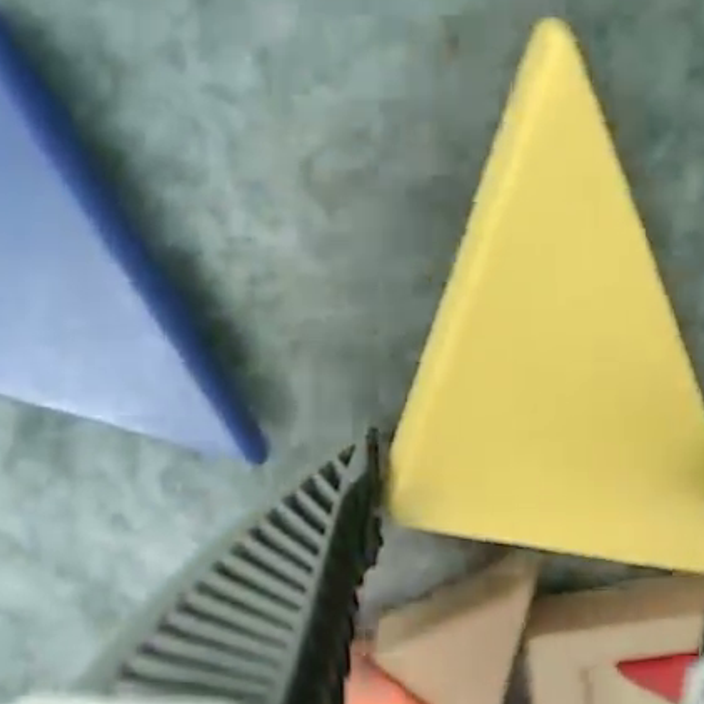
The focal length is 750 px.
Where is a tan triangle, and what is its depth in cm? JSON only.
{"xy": [459, 638], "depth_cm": 12.9}
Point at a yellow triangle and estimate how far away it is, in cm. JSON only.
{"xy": [559, 346], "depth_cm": 10.7}
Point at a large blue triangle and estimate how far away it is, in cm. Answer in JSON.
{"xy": [42, 281], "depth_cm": 9.6}
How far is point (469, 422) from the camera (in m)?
0.111
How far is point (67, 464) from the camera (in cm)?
12.0
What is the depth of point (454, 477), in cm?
11.5
